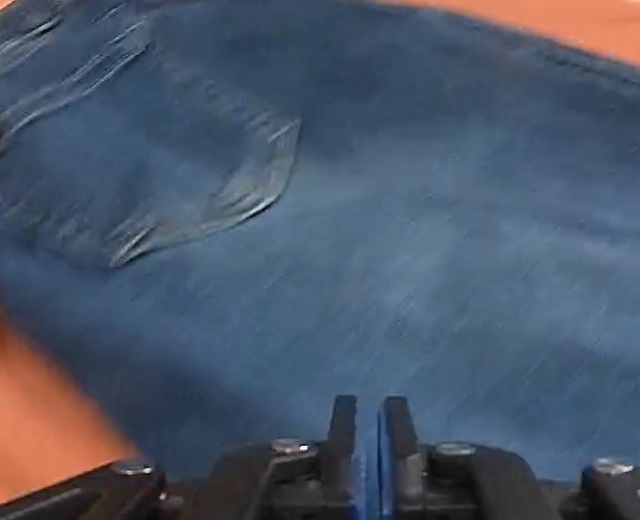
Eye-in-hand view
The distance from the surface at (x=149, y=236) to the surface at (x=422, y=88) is 12.2cm.
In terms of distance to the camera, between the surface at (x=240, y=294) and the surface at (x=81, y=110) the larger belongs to the surface at (x=81, y=110).
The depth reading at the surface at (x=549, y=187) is 24.2cm.
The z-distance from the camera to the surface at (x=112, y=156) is 28.1cm.
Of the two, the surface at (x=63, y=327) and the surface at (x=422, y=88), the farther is the surface at (x=422, y=88).
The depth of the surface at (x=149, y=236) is 24.6cm.
